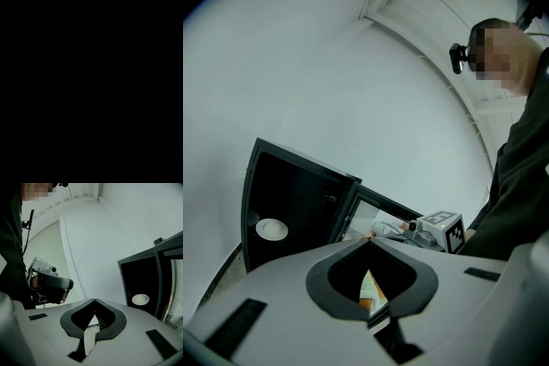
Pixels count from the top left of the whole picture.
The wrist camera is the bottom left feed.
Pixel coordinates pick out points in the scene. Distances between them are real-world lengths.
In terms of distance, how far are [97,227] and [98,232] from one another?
116 mm

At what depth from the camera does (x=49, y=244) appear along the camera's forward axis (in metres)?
0.879

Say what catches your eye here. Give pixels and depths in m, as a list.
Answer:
- plate [141,298]: 0.320 m

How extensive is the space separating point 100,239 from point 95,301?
84.8cm

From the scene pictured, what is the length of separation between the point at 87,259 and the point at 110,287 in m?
0.544

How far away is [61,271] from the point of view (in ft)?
2.939

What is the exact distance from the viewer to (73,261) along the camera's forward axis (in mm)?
752

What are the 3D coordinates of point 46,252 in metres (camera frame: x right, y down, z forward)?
(-0.941, -0.438, 0.894)

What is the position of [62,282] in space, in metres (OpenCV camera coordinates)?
(-0.070, 0.019, 0.121)

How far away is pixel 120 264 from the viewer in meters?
0.395

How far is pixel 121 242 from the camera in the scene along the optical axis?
27.15 inches

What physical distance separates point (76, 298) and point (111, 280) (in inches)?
27.67

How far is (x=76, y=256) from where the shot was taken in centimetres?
74.9

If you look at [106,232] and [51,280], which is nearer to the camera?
[51,280]

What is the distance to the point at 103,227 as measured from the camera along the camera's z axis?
2.266 ft

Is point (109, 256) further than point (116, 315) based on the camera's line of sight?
Yes

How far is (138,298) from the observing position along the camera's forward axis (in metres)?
0.339

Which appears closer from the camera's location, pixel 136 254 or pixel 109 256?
pixel 136 254
